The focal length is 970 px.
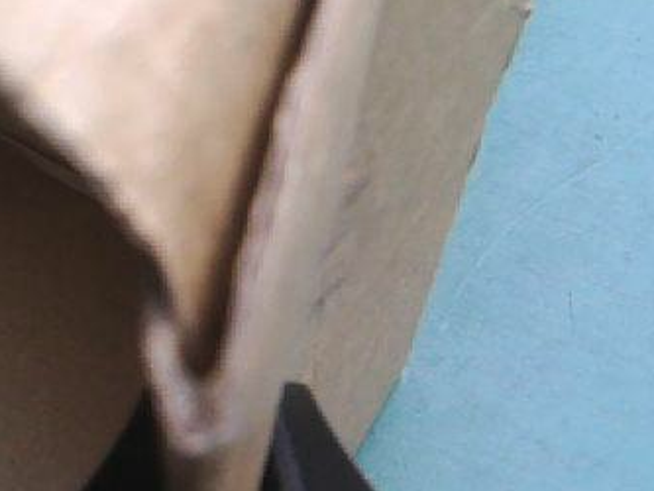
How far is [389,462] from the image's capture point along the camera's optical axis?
0.797 feet

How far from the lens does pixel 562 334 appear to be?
26.2 cm

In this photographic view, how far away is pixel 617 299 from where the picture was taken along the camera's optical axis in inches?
10.54

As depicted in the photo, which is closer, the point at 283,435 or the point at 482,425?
the point at 283,435

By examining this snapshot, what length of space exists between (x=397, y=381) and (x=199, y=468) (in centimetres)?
17.2

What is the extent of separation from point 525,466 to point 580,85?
4.60 inches

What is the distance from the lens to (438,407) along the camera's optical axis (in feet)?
0.821

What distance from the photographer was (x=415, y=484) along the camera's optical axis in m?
0.241

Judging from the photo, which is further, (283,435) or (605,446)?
(605,446)

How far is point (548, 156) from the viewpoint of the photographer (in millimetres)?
286

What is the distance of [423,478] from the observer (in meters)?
0.242

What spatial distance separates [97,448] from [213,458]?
154mm

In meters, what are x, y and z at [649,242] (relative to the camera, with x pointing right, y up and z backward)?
(0.086, 0.001, -0.276)

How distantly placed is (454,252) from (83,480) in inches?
4.51

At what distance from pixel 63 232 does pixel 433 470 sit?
109mm

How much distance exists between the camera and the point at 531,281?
268mm

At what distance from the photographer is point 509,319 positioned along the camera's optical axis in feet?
0.860

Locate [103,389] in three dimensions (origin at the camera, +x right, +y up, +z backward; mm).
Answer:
(-53, -35, -229)

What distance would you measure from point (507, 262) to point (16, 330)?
0.131 meters

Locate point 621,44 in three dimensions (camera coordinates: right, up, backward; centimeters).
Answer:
(8.8, 6.1, -30.6)
